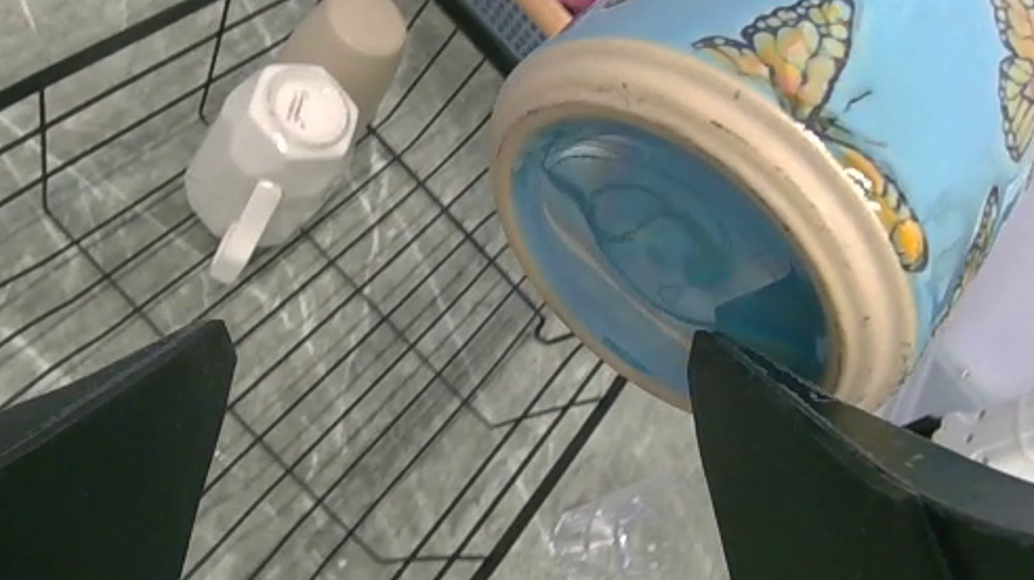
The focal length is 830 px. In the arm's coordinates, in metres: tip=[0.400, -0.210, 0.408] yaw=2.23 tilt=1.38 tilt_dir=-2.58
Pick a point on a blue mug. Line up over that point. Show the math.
Blue mug: pixel (776, 148)
Where the gripper would land: (160, 553)
Gap right in the picture ≈ 0.020 m
Gap up in the picture ≈ 0.013 m
Picture right, in the arm's axes = (cos(yaw), sin(yaw)) = (cos(2.23), sin(2.23)) = (-0.612, 0.790)
Picture up, in the arm's axes = (-sin(yaw), cos(yaw)) = (-0.790, -0.612)
Move = gap right × picture right + gap up × picture up = 0.020 × (-0.612, 0.790) + 0.013 × (-0.790, -0.612) = (-0.023, 0.008) m
New position = tip + move = (0.400, -0.210) + (-0.023, 0.008) = (0.377, -0.202) m
Distance to move = √((-0.023)² + 0.008²) = 0.024 m
Lined up before moving (within 0.02 m)? 0.024 ≥ 0.02, so no
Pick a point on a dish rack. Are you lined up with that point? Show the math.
Dish rack: pixel (24, 242)
Where the gripper would land: (160, 553)
Gap right in the picture ≈ -0.110 m
Gap up in the picture ≈ 0.165 m
Picture right, in the arm's axes = (cos(yaw), sin(yaw)) = (cos(2.23), sin(2.23)) = (-0.612, 0.790)
Picture up, in the arm's axes = (-sin(yaw), cos(yaw)) = (-0.790, -0.612)
Move = gap right × picture right + gap up × picture up = -0.110 × (-0.612, 0.790) + 0.165 × (-0.790, -0.612) = (-0.063, -0.188) m
New position = tip + move = (0.400, -0.210) + (-0.063, -0.188) = (0.337, -0.398) m
Distance to move = √((-0.063)² + (-0.188)²) = 0.198 m
Lined up (within 0.02 m)? 0.198 ≥ 0.02, so no
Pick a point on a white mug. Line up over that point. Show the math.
White mug: pixel (272, 156)
Where the gripper would land: (160, 553)
Gap right in the picture ≈ 0.004 m
Gap up in the picture ≈ 0.189 m
Picture right, in the arm's axes = (cos(yaw), sin(yaw)) = (cos(2.23), sin(2.23)) = (-0.612, 0.790)
Picture up, in the arm's axes = (-sin(yaw), cos(yaw)) = (-0.790, -0.612)
Move = gap right × picture right + gap up × picture up = 0.004 × (-0.612, 0.790) + 0.189 × (-0.790, -0.612) = (-0.152, -0.113) m
New position = tip + move = (0.400, -0.210) + (-0.152, -0.113) = (0.248, -0.323) m
Distance to move = √((-0.152)² + (-0.113)²) = 0.189 m
Lined up before moving (within 0.02 m)? 0.189 ≥ 0.02, so no
